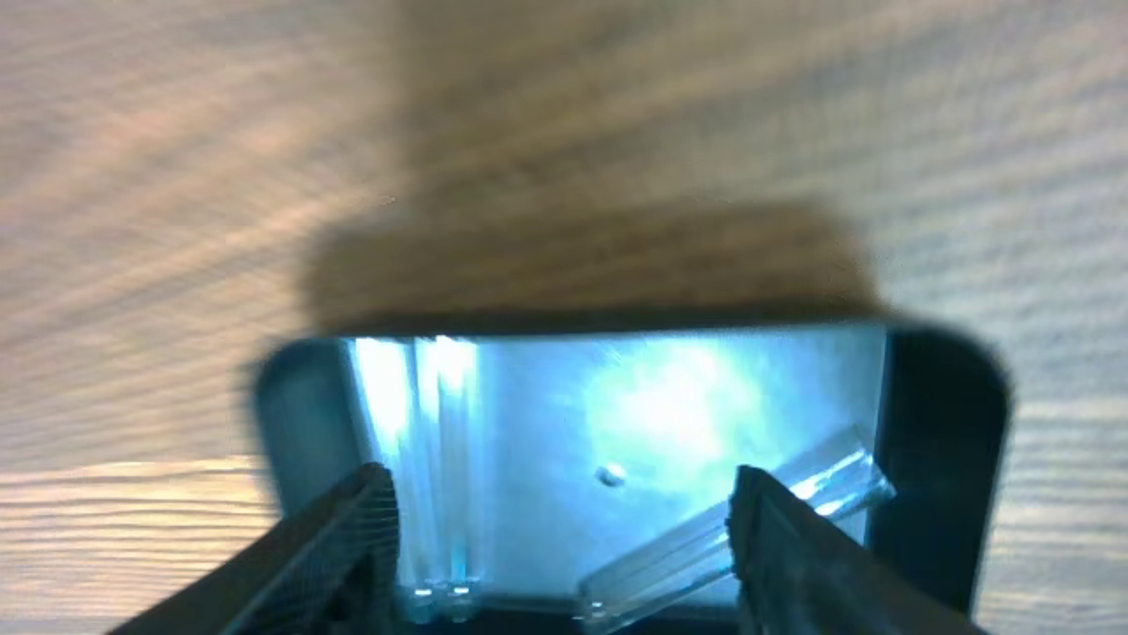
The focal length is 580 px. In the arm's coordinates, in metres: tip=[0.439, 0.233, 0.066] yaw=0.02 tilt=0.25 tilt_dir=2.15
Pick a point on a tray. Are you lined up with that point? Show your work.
Tray: pixel (945, 461)
Where the gripper would land: (601, 348)
Offset right in the image: about 0.090 m
Offset up in the image: about -0.015 m
Image right, in the arm's axes = (cos(yaw), sin(yaw)) = (cos(0.02), sin(0.02)) = (1.000, 0.020)
Image up, in the arm's axes = (-sin(yaw), cos(yaw)) = (-0.020, 1.000)
Move = offset right * image right + offset up * image up = 0.090 * (1.000, 0.020) + (-0.015) * (-0.020, 1.000) = (0.090, -0.013) m
New position = tip + move = (0.439, 0.233) + (0.090, -0.013) = (0.529, 0.220) m
Distance to move = sqrt(0.090^2 + (-0.013)^2) = 0.091 m
Lined up (within 0.02 m)? 0.091 >= 0.02, so no
